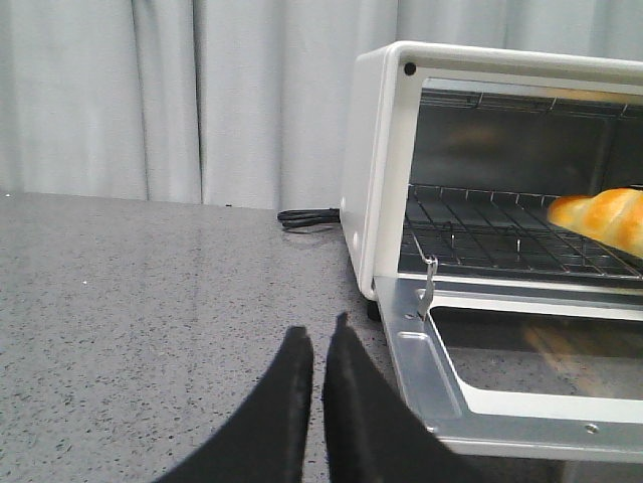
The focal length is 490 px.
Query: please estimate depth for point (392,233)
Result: 35.2 cm
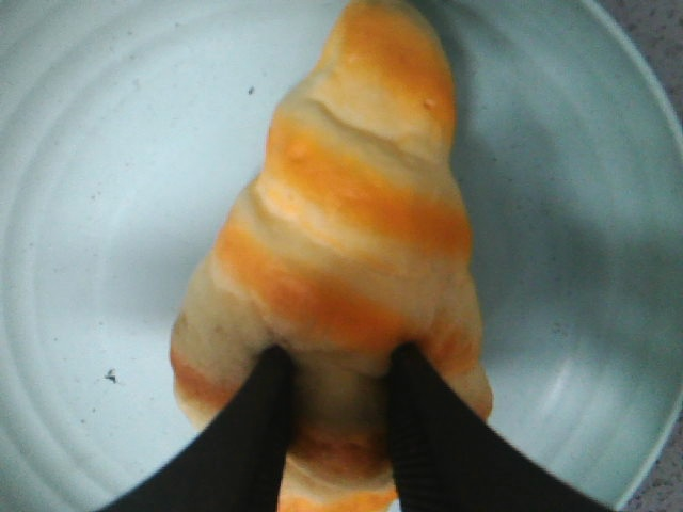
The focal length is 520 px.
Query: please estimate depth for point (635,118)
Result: 12.3 cm
